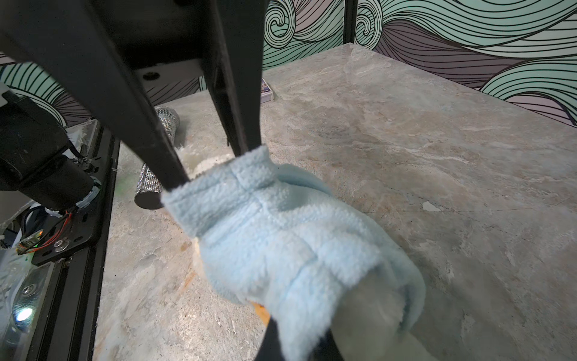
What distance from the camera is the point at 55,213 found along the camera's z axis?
0.297m

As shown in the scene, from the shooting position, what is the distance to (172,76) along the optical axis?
0.102m

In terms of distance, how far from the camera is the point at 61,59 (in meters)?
0.054

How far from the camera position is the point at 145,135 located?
0.067 m

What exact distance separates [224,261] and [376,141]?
1.120ft

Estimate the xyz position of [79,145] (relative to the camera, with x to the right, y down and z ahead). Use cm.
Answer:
(-46.9, -6.5, 43.7)

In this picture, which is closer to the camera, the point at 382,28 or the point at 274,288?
the point at 274,288

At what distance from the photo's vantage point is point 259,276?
0.065 metres

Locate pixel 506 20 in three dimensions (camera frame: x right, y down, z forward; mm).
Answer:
(400, -281, 387)

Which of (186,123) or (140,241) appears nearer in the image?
(140,241)

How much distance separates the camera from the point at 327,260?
0.062 meters

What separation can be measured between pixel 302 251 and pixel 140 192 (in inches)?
12.24

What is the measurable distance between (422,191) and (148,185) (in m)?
0.387

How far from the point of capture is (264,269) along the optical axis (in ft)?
0.213

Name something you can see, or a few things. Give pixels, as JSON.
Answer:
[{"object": "teddy bear", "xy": [203, 164]}]

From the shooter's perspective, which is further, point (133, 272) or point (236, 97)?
point (133, 272)

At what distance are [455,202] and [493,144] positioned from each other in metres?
0.147

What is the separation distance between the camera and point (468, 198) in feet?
0.880
